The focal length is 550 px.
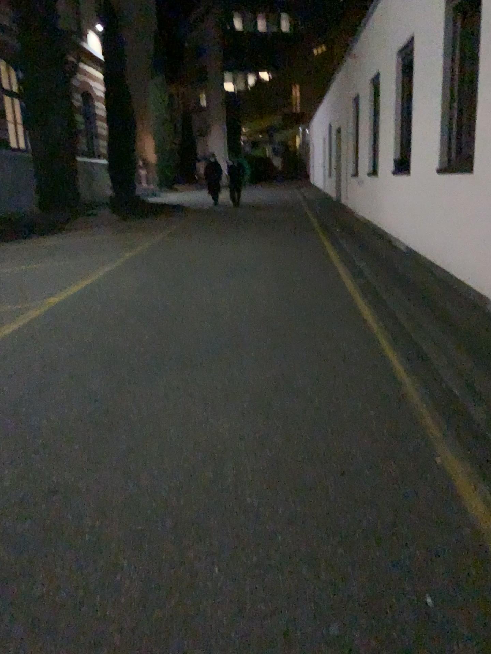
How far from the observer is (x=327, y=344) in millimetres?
4383

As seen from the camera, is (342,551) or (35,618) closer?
(35,618)

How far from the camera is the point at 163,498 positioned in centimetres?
240

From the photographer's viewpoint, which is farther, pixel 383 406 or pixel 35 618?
pixel 383 406

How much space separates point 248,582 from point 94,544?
24.7 inches

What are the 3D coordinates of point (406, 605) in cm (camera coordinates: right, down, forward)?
(53, 94, 179)

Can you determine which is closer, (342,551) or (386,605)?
(386,605)

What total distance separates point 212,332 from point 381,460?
7.80ft

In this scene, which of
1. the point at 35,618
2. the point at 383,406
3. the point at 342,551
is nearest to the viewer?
the point at 35,618

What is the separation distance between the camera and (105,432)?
9.90 ft

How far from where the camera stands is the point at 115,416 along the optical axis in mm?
3203

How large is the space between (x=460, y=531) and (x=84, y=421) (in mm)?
2048

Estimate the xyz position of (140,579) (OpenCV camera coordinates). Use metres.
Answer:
(-0.36, 0.91, 1.92)

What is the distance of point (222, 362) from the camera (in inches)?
159

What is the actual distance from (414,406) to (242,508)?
142 centimetres

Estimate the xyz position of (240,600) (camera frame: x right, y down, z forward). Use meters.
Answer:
(-0.01, 0.93, 1.82)

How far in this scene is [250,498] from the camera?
2389mm

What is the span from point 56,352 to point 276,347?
5.79 feet

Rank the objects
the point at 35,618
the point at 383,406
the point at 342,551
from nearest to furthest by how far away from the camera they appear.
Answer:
1. the point at 35,618
2. the point at 342,551
3. the point at 383,406

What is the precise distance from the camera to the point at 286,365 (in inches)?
157

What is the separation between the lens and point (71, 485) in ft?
8.23

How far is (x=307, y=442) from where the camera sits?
2.87 meters

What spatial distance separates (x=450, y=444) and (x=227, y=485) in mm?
1187
